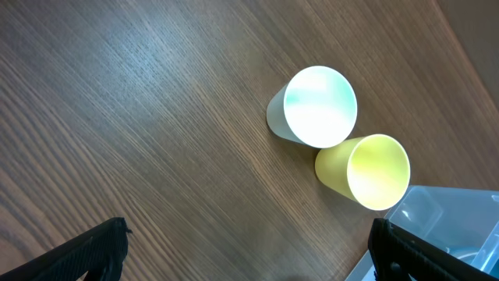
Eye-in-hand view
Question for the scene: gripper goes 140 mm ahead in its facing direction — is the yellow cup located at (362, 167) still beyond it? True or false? True
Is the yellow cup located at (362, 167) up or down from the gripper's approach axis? The gripper should go down.
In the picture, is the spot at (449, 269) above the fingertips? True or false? False.
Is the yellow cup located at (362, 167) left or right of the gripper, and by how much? It comes to 139 mm right.
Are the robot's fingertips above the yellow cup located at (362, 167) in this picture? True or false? False.
